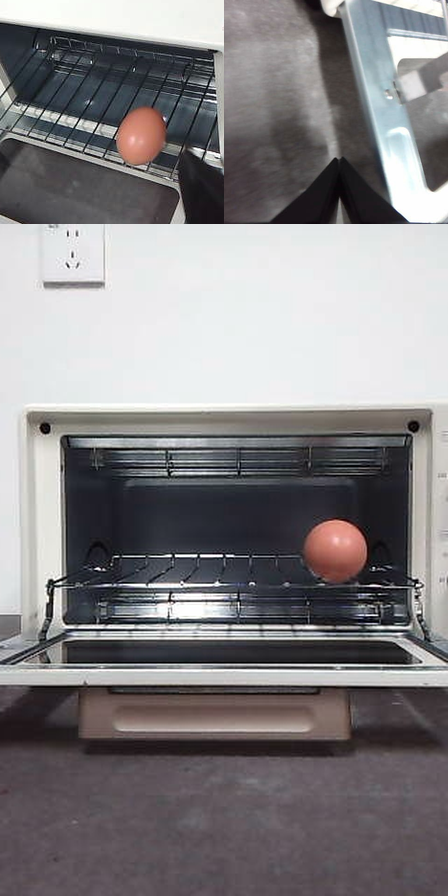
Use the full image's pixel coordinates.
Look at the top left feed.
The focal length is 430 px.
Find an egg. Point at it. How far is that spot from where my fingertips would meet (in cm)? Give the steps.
Where the fingertips would meet: at (87, 166), depth: about 12.3 cm
Egg: at (142, 135), depth: about 39.3 cm
Ahead = object depth - fingertip depth = 39.3 - 12.3 = 27.0 cm
Right of the fingertips: about 5.2 cm
Down from the fingertips: about 3.7 cm
Straight-line distance = sqrt(ahead^2 + right^2 + down^2) = sqrt(27.0^2 + 5.2^2 + 3.7^2) = 27.7 cm
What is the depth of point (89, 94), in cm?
57.0
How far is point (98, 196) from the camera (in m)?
0.474
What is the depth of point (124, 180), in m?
0.482
